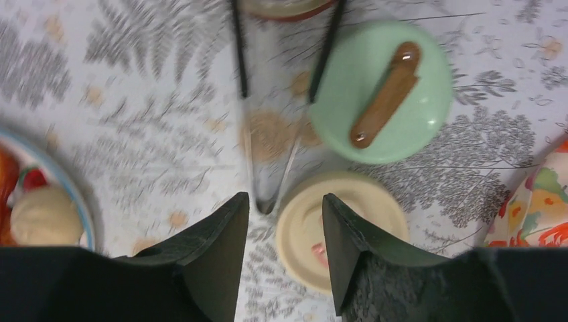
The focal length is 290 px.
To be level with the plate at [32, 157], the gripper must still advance 8.8 cm.
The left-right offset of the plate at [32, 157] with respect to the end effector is 22.8 cm to the left.
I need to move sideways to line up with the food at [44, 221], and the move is 19.9 cm to the left.
